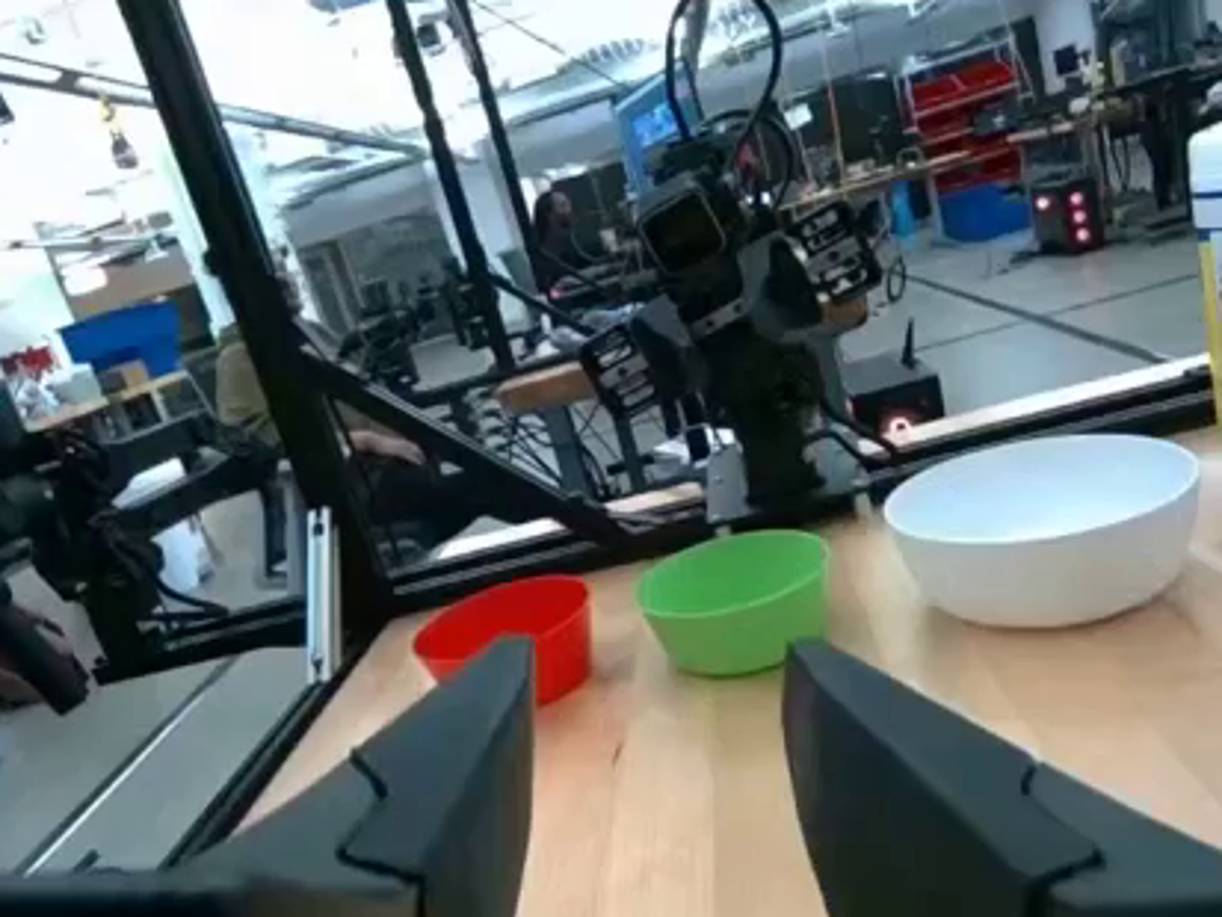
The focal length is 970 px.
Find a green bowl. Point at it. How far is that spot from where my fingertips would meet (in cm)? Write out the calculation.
Where the fingertips would meet: at (671, 688), depth ≈ 10.9 cm
Green bowl: at (717, 584), depth ≈ 62.2 cm
Ahead = object depth - fingertip depth = 62.2 - 10.9 = 51.3 cm
Right of the fingertips ≈ 7.9 cm
Down from the fingertips ≈ 2.0 cm
Total distance = √(ahead² + right² + down²) = √(51.3² + 7.9² + 2.0²) = 51.9 cm
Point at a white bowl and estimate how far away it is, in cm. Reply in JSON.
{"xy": [1034, 542], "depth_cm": 46.3}
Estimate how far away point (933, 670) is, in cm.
49.5
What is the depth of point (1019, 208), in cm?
580.6
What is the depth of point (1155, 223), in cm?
556.6
